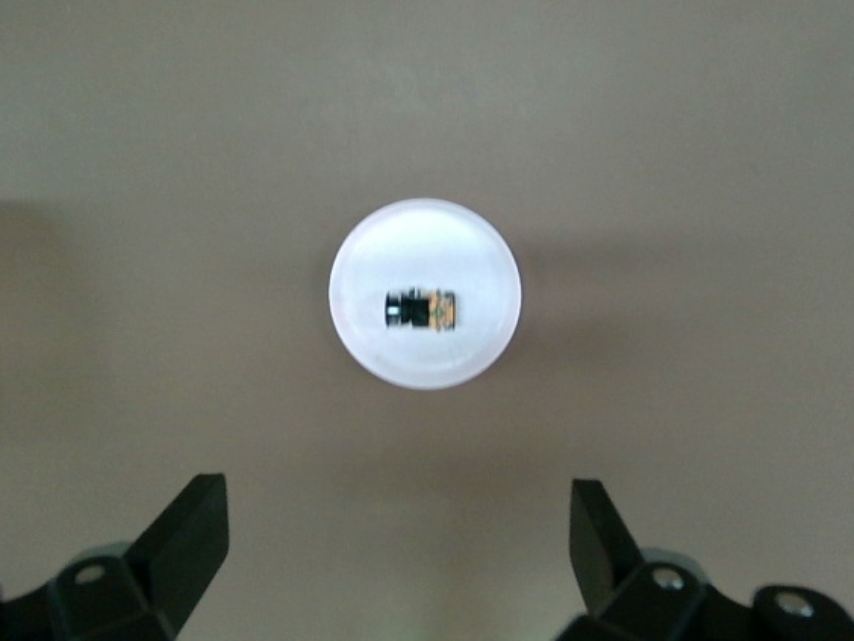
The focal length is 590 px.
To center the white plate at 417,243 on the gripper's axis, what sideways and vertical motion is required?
Left 1.0 centimetres; up 4.8 centimetres.

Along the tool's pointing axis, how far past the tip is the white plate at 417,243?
41.1 centimetres.

